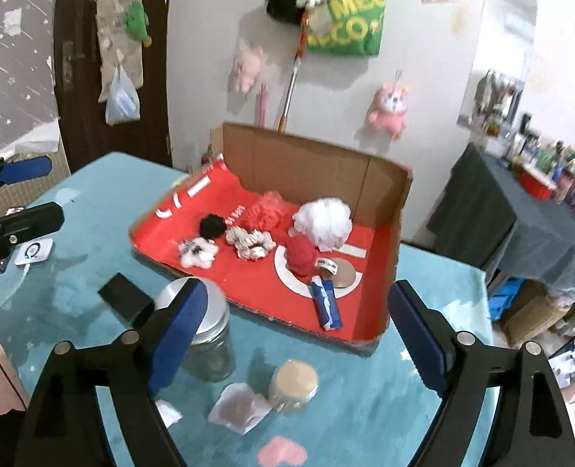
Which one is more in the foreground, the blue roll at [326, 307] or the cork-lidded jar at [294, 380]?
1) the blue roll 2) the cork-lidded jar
2
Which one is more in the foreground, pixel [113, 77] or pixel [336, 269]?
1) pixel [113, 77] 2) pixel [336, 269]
2
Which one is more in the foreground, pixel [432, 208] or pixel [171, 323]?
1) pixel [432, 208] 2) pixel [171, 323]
2
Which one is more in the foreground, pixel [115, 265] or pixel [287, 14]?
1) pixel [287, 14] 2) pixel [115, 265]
2
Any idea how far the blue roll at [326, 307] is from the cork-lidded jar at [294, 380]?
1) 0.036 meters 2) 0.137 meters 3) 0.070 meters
2
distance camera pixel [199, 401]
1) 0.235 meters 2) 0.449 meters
1
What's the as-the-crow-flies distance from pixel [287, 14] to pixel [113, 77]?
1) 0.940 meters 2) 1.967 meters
1
